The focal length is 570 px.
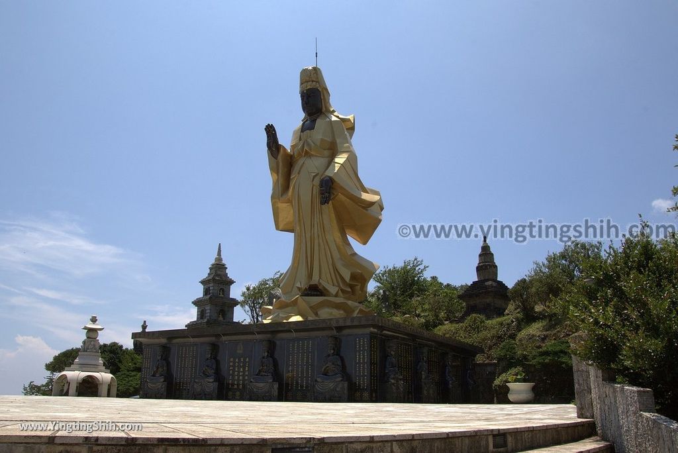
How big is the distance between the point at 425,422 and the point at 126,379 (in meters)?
25.7

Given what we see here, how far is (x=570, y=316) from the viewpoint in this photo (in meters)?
6.22

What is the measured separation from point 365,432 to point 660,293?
141 inches

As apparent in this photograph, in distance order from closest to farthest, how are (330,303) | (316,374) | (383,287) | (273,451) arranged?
(273,451), (316,374), (330,303), (383,287)

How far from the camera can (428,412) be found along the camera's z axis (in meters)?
6.19

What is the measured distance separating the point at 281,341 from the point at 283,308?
5.02 feet

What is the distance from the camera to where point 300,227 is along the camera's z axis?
12.7 metres

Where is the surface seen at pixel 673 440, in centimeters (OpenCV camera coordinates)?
(220, 141, 373)

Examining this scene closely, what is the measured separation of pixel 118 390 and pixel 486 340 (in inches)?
652

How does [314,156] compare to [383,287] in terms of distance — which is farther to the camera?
[383,287]

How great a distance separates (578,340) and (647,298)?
0.99 m

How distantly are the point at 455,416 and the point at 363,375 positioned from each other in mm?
3748

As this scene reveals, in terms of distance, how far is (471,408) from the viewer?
24.8 ft

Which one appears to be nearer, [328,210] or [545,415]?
[545,415]

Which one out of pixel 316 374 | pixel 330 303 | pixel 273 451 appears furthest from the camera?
pixel 330 303

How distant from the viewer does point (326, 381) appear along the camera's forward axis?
376 inches

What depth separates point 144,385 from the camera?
11.9 metres

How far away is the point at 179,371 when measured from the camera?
38.4 feet

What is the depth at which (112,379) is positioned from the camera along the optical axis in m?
12.1

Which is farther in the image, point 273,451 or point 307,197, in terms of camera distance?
point 307,197

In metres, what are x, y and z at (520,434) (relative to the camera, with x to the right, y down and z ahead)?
(1.42, 1.62, 4.43)

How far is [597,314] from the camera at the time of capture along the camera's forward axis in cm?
566

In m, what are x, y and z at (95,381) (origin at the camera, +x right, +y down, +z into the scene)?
(-5.07, 3.22, 11.75)
